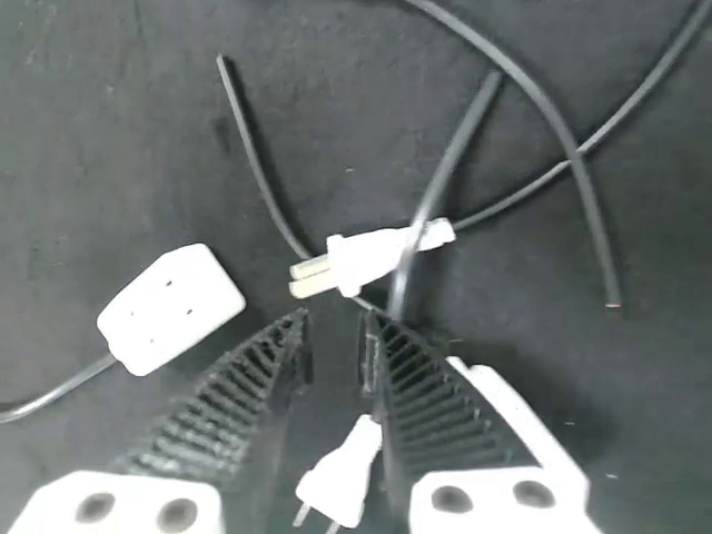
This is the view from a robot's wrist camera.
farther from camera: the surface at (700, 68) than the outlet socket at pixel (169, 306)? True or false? False
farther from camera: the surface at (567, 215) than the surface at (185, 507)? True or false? True
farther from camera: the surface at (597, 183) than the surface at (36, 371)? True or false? False
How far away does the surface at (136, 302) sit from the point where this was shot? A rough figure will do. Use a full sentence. Measured from the camera, the surface at (136, 302) is 179 mm away.
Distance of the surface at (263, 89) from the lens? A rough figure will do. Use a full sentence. The distance between the lens and the surface at (263, 89) is 174 mm.
